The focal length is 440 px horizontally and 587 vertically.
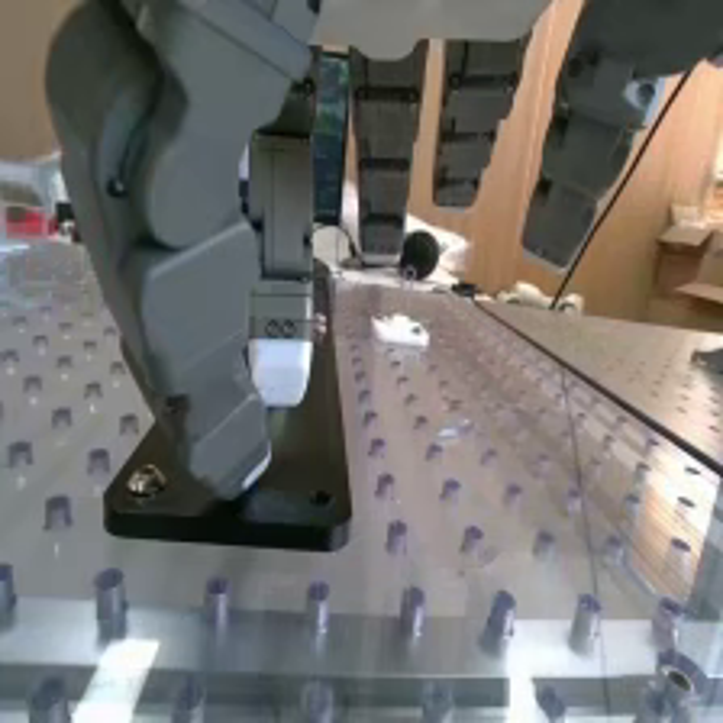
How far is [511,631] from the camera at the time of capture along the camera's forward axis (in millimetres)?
110

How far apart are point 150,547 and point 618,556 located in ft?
0.46

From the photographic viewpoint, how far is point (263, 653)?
9.6 cm

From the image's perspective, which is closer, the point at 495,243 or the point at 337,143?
the point at 337,143

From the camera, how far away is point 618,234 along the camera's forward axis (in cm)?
297.8

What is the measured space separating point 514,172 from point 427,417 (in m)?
2.86

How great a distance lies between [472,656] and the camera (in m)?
0.10

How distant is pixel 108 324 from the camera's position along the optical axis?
272mm

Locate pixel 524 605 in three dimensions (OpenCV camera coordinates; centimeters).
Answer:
(4.3, 5.0, 11.9)

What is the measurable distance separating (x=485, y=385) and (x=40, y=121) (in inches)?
124.72

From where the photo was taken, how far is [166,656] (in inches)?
3.63

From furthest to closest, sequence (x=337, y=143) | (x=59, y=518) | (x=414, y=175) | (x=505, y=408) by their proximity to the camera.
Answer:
(x=414, y=175)
(x=337, y=143)
(x=505, y=408)
(x=59, y=518)

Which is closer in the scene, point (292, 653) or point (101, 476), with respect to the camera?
point (292, 653)

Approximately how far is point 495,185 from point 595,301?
3.185 feet

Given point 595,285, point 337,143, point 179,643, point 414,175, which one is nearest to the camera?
point 179,643

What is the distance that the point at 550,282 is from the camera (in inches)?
116.06

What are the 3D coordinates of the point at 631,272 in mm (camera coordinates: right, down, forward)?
(1834, -455, 3042)

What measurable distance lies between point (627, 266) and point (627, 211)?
0.28 metres

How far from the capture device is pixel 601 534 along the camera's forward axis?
152 mm

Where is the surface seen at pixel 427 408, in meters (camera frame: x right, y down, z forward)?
(0.032, 0.019, 0.229)

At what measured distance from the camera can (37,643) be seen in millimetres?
91

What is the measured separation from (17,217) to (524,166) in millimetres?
2630

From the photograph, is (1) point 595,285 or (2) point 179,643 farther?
(1) point 595,285
